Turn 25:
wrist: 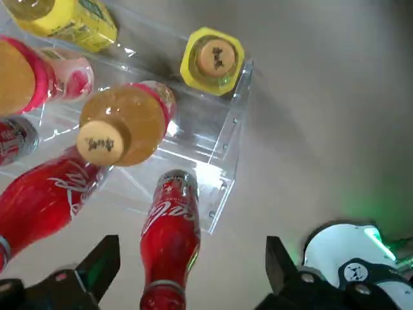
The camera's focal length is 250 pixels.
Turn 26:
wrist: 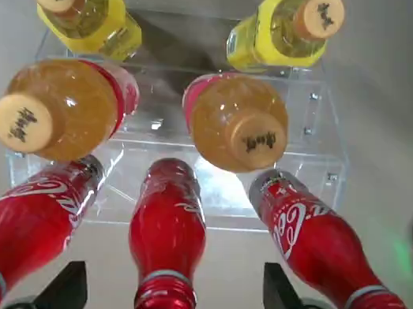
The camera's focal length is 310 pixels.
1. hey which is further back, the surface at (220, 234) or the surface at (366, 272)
The surface at (220, 234)
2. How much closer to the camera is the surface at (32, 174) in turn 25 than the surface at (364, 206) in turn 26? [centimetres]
31.5 centimetres
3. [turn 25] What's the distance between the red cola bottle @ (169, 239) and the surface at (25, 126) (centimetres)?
Around 20.8 centimetres
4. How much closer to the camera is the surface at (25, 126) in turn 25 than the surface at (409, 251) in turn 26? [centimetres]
27.1 centimetres
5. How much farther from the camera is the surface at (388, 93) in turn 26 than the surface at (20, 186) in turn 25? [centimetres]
28.6 centimetres
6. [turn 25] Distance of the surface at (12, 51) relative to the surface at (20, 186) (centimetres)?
Around 10.7 centimetres
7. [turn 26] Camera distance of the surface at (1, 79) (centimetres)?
Around 40.6 centimetres
